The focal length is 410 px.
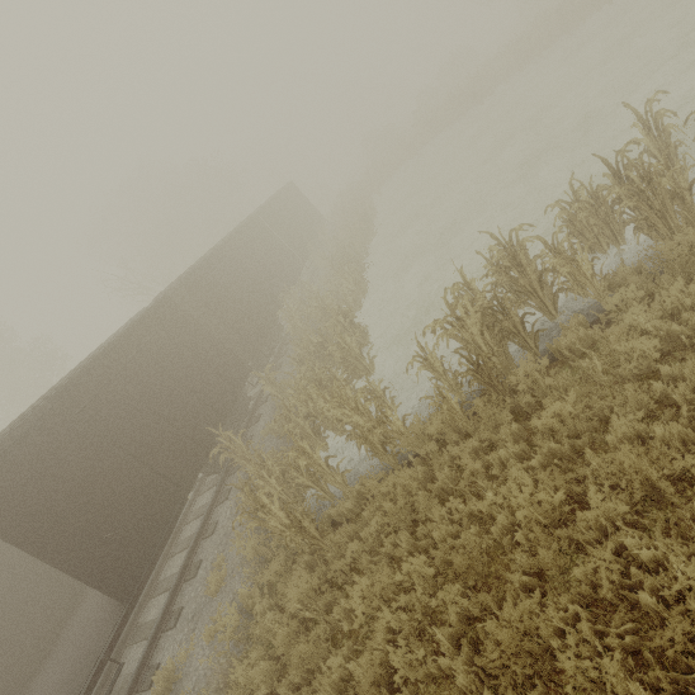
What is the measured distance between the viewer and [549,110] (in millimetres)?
18203

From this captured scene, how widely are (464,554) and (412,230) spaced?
17755 mm

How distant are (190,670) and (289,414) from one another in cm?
538

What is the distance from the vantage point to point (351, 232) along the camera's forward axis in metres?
22.8

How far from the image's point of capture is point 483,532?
5478mm

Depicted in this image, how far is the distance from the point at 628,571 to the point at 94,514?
852cm

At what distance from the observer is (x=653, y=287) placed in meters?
6.20

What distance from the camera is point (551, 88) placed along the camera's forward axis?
66.4 feet

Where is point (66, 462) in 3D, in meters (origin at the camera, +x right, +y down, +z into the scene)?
(-5.57, 2.28, 7.67)

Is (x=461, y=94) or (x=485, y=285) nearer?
(x=485, y=285)

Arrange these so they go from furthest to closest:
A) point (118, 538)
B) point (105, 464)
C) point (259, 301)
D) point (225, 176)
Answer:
1. point (225, 176)
2. point (259, 301)
3. point (105, 464)
4. point (118, 538)

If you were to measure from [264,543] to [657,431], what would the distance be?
7.32 metres

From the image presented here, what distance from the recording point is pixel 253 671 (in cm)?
590

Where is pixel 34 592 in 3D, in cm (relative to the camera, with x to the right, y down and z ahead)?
(-714, 560, 867)

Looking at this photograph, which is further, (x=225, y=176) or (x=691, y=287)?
(x=225, y=176)

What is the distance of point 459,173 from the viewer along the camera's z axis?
21.5 meters

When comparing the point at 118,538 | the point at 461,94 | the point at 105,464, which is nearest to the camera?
the point at 118,538

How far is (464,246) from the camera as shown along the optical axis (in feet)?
47.2

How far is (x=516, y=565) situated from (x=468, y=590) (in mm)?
646

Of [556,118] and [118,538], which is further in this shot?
[556,118]

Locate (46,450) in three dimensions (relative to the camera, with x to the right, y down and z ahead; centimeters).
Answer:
(-586, 201, 751)

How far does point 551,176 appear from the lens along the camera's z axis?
13493 mm

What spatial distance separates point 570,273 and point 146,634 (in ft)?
36.7
